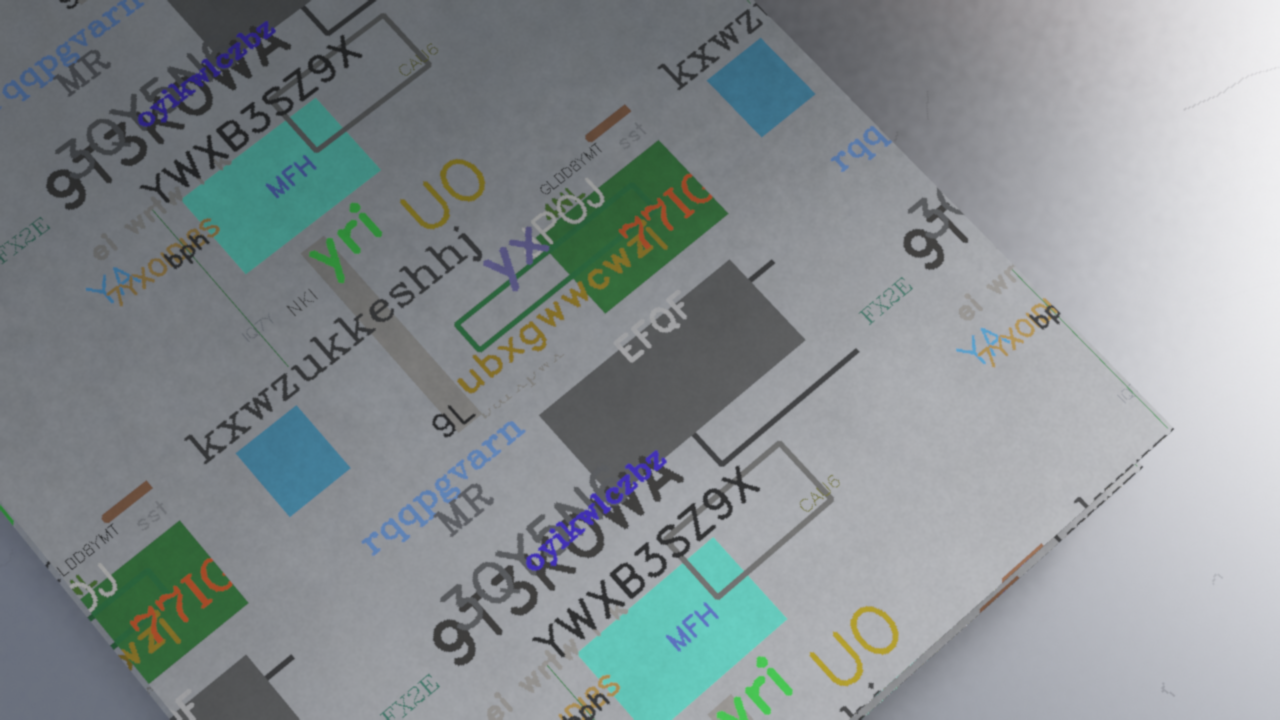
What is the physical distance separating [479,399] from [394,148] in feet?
0.17

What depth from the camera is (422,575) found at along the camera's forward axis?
0.40 meters

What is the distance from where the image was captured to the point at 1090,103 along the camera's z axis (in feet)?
1.52

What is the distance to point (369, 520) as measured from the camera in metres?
0.41

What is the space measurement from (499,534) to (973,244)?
10.4 cm

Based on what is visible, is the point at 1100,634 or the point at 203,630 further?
the point at 1100,634

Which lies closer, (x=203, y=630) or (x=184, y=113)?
(x=203, y=630)

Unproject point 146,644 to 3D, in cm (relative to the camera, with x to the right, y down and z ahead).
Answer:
(-8.6, 5.0, 39.9)

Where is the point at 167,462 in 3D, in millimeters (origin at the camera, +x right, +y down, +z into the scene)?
(-85, 18, 410)

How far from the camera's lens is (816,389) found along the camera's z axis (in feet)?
1.37

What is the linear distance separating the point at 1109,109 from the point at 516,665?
0.17 metres

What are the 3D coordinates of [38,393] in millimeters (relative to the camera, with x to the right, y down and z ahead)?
(-109, 6, 413)

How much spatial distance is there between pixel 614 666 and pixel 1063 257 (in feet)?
0.42

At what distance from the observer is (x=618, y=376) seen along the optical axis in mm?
416

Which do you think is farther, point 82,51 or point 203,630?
point 82,51

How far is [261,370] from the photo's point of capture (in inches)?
16.36

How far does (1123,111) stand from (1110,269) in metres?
0.04

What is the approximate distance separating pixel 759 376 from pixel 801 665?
54 millimetres

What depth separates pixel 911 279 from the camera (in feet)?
1.39

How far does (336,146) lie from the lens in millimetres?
430

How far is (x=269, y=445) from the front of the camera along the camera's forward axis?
411 millimetres
